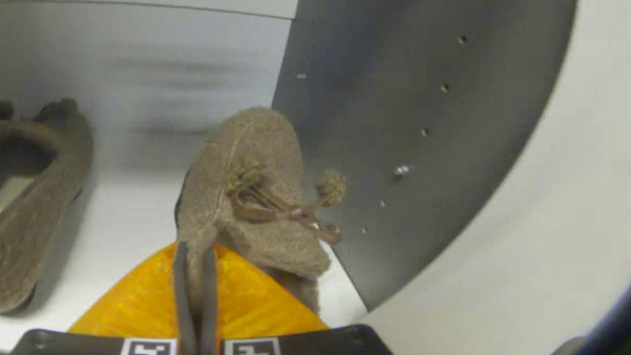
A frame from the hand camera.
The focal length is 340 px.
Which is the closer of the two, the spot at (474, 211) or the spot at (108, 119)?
The spot at (474, 211) is in front.
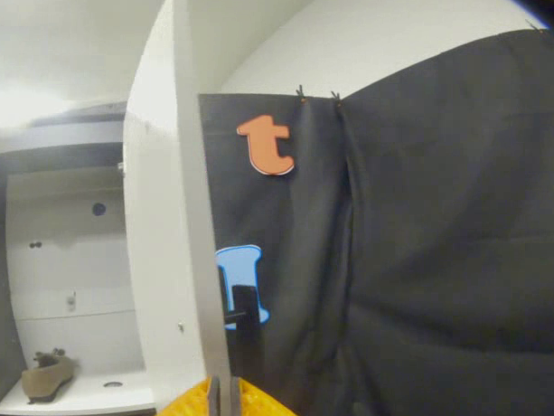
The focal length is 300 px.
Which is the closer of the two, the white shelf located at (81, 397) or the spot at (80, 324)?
The white shelf located at (81, 397) is in front.
